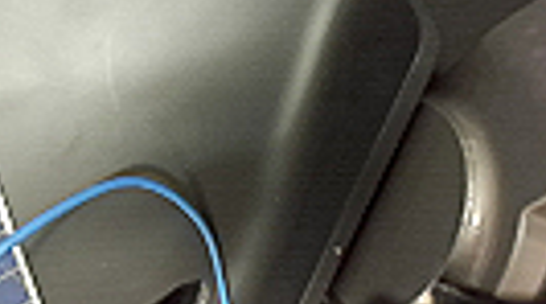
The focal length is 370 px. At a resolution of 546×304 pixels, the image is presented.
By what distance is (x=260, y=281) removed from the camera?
0.636 ft

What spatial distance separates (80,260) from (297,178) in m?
0.11

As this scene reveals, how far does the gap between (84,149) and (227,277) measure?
100mm

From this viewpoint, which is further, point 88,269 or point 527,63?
point 88,269

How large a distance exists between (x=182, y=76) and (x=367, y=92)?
8.6 centimetres

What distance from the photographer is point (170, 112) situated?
17.5 centimetres

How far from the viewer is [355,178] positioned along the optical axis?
165mm

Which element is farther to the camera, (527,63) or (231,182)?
(231,182)

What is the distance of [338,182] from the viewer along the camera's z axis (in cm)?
17.1

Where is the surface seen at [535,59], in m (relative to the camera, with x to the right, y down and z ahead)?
(0.093, -0.033, 0.135)

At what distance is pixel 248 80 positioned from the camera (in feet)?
0.59

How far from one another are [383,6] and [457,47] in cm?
9.3

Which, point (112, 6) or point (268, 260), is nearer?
point (112, 6)

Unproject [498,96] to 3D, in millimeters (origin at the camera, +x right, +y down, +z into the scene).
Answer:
(84, -21, 142)

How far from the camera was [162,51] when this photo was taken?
167mm

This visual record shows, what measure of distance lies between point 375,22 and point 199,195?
0.12 meters

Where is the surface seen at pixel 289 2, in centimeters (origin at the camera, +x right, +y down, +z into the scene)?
(0.8, -7.1, 17.6)

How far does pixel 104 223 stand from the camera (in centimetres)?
17.0

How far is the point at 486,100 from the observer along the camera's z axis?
0.478 ft

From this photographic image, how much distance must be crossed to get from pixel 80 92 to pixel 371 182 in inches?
5.38

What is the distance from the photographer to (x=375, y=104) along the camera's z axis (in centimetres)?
16.5
